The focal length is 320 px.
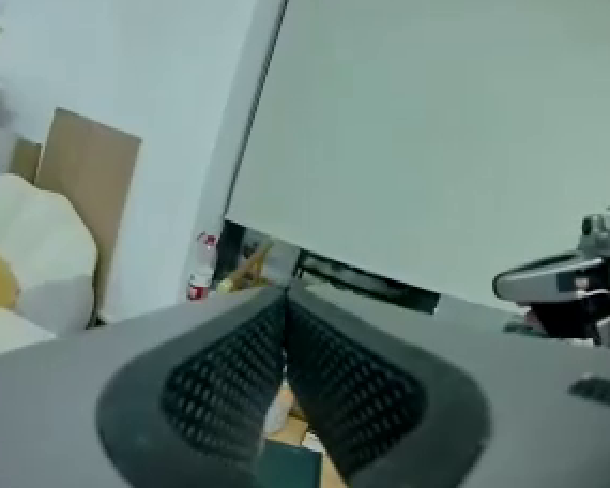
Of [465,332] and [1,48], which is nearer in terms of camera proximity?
[465,332]

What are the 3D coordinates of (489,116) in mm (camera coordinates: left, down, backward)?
(-717, -445, -1085)

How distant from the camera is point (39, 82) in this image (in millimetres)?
1316

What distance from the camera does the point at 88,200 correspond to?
52.32 inches

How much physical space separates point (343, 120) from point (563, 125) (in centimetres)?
88.9

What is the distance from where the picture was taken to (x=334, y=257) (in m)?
1.378

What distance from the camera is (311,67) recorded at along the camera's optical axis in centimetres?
118.1

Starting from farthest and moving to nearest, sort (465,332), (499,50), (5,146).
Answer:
(5,146), (499,50), (465,332)

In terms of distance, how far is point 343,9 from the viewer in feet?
3.548

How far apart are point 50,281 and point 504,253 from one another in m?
1.821

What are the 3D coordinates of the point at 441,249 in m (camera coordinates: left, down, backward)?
(-0.537, 0.039, -1.269)

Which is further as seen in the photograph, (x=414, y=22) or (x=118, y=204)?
(x=118, y=204)

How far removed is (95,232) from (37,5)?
147.9cm

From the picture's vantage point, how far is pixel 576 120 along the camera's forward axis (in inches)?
39.61

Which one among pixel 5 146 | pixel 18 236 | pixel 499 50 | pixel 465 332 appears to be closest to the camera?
pixel 465 332

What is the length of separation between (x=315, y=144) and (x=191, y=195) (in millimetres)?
538

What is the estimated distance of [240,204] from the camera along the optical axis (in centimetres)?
141.2

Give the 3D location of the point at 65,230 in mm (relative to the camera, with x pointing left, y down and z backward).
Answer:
(1048, 1, -1255)

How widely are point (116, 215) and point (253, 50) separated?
933 mm

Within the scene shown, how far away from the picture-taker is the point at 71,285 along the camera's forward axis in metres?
1.191

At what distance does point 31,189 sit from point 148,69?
0.814 meters

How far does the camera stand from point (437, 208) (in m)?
1.229
